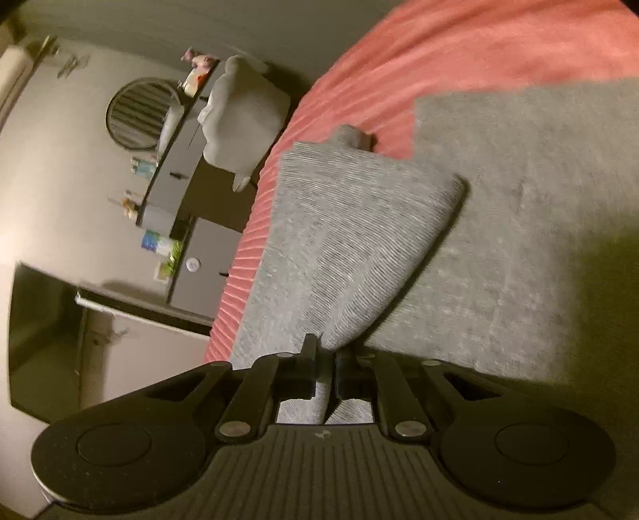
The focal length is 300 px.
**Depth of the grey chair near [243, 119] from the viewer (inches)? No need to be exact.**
39 inches.

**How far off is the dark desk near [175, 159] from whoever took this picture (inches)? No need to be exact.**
44 inches.

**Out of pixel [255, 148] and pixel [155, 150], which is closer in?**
Pixel [255, 148].

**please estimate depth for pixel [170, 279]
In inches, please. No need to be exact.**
51 inches.

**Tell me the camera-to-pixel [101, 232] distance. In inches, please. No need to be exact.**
50 inches.

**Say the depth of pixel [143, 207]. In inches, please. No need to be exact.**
43 inches.

